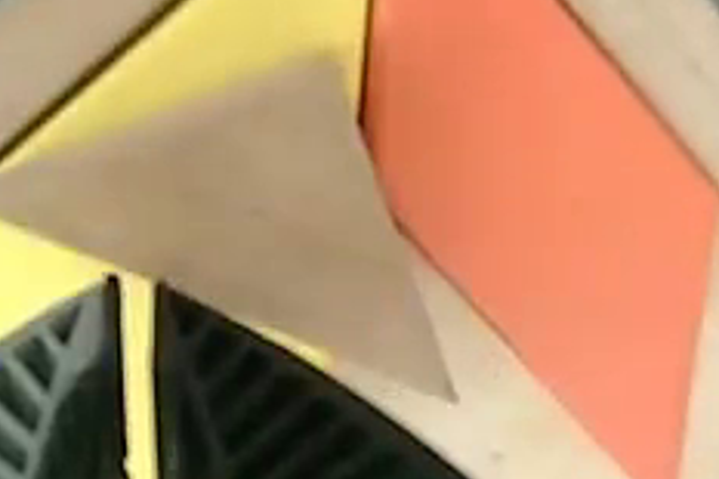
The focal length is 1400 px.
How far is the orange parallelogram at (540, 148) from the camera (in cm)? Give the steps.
True size ≈ 2.3 cm
Edge pixels: (419, 250), (621, 82)
Apparent size = √((621 − 419)² + (250 − 82)²) = 263 px
Depth = focal length × true size / apparent size = 1400 × 2.3 / 263 = 12.2 cm
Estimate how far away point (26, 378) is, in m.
0.108
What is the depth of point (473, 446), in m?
0.139
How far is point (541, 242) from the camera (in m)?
0.128
